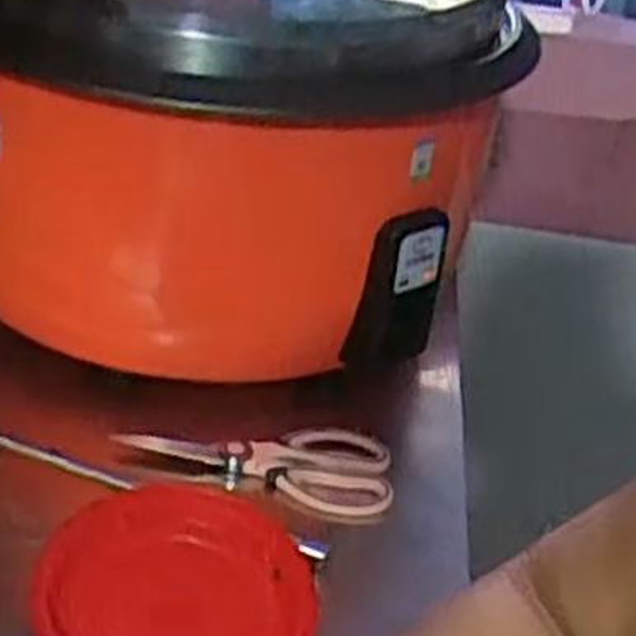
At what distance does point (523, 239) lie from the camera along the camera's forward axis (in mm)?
1178

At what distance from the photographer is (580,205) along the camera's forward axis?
44.38 inches

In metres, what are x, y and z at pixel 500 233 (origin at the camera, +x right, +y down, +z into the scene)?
(0.187, -0.085, 1.193)

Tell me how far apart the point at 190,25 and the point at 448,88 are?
7.00 inches

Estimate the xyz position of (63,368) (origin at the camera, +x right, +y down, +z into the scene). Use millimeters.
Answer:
(-200, 40, 867)

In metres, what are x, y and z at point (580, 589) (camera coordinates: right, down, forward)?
(0.075, 0.078, 0.319)

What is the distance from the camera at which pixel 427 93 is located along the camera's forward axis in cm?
76.5

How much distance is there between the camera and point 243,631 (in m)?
0.64

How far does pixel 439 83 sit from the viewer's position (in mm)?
766

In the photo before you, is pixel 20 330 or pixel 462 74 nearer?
pixel 462 74

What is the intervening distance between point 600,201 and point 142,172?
1.692ft

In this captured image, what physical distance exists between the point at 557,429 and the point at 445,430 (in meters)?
0.47

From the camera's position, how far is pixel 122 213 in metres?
0.84

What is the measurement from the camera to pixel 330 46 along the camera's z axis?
2.405ft

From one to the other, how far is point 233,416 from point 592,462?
68.8cm

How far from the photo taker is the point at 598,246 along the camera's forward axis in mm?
1180

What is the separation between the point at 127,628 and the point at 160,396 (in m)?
0.24

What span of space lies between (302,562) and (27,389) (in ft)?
0.91

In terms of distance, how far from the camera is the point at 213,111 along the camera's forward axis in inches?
28.22
